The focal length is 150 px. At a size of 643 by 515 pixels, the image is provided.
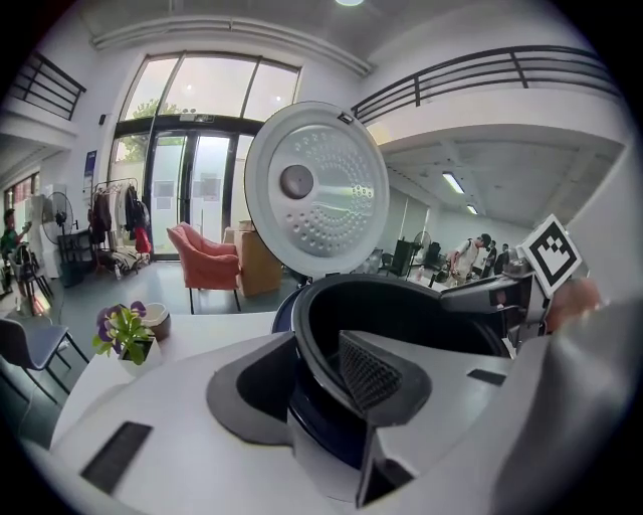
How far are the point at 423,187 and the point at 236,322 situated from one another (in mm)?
5579

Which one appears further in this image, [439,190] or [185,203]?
[439,190]

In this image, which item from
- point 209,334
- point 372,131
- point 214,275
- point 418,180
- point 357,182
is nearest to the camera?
point 357,182

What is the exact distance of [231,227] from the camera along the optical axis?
7.702 ft

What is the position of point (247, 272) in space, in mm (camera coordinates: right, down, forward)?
(-795, 171, 1664)

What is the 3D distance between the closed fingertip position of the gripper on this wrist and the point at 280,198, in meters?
0.154

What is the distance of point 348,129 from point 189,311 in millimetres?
1897

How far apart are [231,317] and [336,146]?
0.485 metres

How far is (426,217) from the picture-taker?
16.166 feet

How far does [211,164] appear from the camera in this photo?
6.846ft

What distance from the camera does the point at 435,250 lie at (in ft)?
15.760

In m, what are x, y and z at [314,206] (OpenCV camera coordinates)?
(-0.002, -0.073, 0.212)

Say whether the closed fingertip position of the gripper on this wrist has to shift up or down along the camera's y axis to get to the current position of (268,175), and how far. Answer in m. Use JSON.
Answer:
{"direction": "up", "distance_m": 0.149}

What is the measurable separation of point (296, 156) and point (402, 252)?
14.581 feet

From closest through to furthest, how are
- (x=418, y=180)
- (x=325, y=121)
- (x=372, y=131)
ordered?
(x=325, y=121)
(x=372, y=131)
(x=418, y=180)

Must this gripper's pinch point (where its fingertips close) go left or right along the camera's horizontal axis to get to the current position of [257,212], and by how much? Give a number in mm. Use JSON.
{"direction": "left", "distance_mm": 74}

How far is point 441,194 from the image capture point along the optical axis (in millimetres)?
3876

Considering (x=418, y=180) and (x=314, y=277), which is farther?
(x=418, y=180)

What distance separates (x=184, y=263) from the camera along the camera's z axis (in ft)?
3.651

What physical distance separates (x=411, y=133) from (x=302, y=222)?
238.9 centimetres

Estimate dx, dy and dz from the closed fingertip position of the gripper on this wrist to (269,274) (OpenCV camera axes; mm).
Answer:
(-600, 160, 1765)

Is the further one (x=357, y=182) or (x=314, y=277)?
(x=357, y=182)

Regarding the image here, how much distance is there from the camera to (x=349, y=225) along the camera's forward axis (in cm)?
24.8

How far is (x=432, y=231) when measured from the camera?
4975 millimetres

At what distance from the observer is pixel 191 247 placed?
3.542 feet

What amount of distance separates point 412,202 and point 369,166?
5.318 m

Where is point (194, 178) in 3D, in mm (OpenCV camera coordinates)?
(-2104, -1363, 2021)
